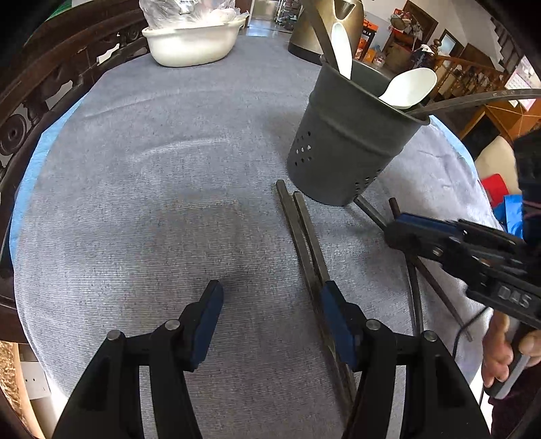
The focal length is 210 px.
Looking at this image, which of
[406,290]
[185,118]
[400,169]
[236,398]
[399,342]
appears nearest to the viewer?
[399,342]

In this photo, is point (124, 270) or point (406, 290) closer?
point (124, 270)

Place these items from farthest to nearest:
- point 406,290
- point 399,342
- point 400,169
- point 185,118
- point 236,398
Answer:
point 400,169 → point 185,118 → point 406,290 → point 236,398 → point 399,342

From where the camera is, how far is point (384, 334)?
2.61 inches

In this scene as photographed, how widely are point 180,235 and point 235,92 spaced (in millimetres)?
206

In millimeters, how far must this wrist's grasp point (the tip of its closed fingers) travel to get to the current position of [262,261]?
18

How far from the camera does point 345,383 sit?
0.365ft

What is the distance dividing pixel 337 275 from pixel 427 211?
0.164m

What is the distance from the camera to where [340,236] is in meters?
0.160

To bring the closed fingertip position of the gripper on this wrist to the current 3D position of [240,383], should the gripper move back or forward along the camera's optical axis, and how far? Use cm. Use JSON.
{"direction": "back", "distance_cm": 2.6}

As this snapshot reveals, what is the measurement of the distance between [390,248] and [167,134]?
0.240 m

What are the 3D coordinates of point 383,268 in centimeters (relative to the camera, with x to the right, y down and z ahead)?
(9.8, 3.1, 15.5)

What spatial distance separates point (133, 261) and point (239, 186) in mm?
100

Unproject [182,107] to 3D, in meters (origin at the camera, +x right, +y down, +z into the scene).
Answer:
(-0.102, -0.146, 0.196)

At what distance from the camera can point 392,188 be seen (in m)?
0.198

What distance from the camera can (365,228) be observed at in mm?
168

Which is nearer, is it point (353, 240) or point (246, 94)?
point (353, 240)

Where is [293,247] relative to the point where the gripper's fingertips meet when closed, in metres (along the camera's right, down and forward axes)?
(0.018, -0.023, 0.019)

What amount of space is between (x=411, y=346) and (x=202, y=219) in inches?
5.83

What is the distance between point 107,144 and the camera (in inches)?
6.20

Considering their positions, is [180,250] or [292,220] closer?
[180,250]

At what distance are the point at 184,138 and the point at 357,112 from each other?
0.513 feet

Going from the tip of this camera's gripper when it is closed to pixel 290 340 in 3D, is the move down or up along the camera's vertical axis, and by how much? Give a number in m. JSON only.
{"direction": "down", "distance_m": 0.036}

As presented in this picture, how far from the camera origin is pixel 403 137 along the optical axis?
0.330 ft

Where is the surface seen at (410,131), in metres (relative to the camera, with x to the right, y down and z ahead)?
(0.088, -0.062, 0.095)

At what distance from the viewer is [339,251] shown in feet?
0.506

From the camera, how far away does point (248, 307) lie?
126mm
